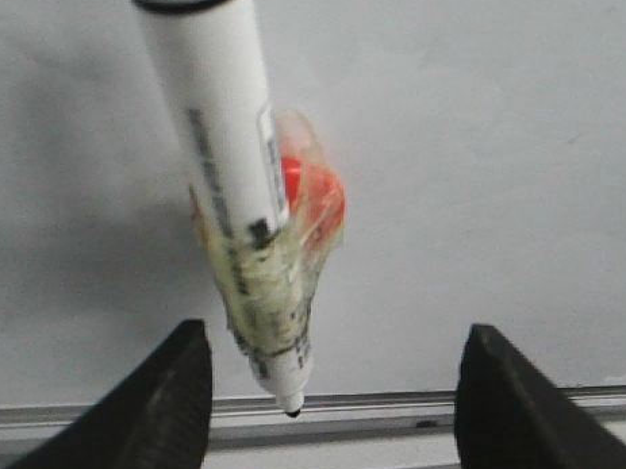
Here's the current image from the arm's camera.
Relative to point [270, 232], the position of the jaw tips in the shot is lower.
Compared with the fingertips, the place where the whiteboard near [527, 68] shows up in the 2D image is higher.
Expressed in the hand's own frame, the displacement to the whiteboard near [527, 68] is 3.9 cm right, 4.5 cm up and 3.9 cm forward.
